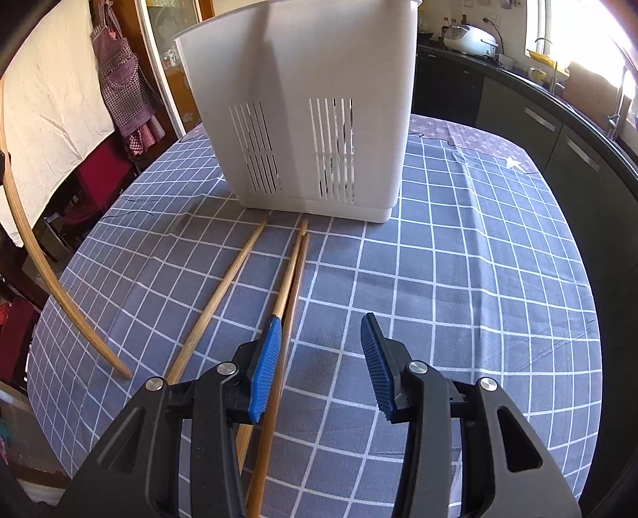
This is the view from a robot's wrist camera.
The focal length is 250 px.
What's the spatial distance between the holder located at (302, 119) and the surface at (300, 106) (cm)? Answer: It's about 0.8 centimeters.
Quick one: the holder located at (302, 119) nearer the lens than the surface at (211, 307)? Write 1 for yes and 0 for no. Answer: 1
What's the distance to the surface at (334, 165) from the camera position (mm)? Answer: It's roughly 146 millimeters from the lens.
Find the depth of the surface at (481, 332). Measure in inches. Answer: Its depth is about 4.8 inches.
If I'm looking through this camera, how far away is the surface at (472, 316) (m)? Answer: That's 0.130 meters.
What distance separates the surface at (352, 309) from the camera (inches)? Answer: That's 5.7 inches.
